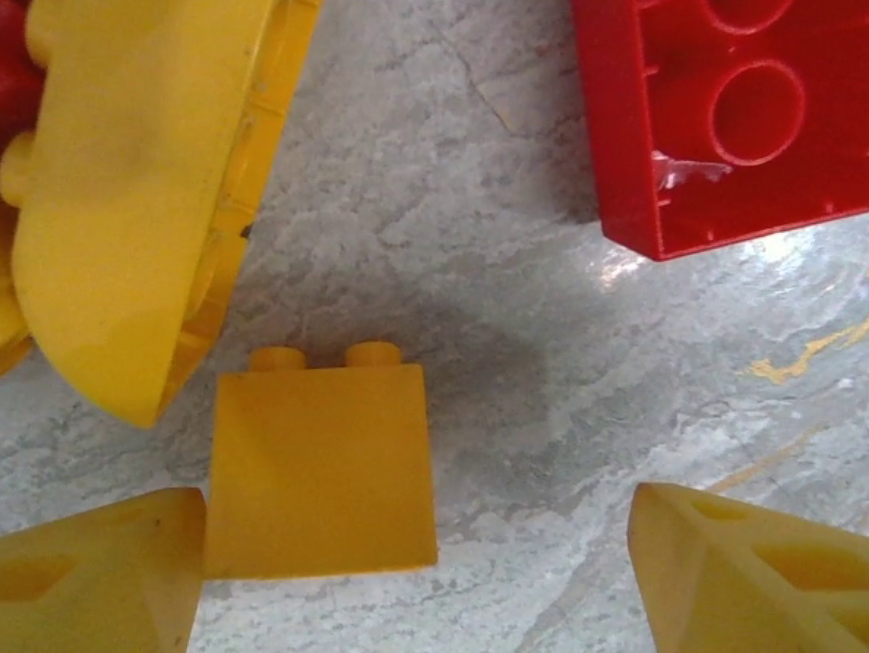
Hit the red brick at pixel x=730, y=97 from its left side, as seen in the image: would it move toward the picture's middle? no
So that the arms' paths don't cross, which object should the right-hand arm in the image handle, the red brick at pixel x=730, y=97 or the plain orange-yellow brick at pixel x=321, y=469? the red brick
